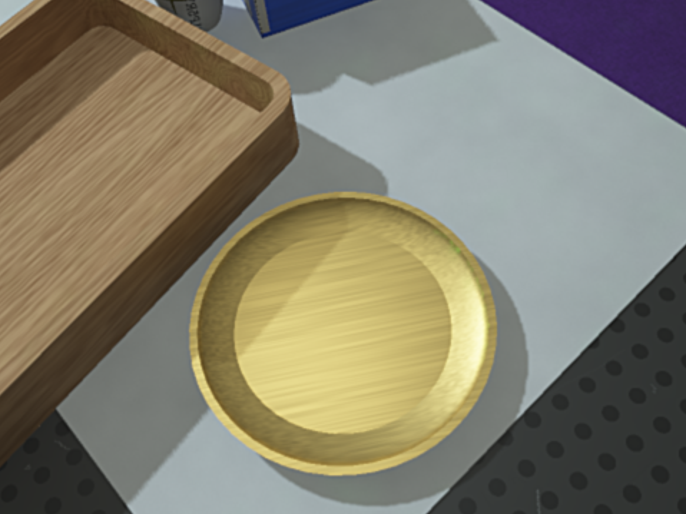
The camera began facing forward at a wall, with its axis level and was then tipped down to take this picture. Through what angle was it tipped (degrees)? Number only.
60
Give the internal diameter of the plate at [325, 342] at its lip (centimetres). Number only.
14.0
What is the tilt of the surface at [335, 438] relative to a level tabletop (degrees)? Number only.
19
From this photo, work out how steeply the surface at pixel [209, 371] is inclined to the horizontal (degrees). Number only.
34
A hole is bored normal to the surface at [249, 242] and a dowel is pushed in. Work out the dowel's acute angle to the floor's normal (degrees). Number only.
32
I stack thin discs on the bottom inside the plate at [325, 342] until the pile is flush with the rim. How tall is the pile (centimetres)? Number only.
0.9
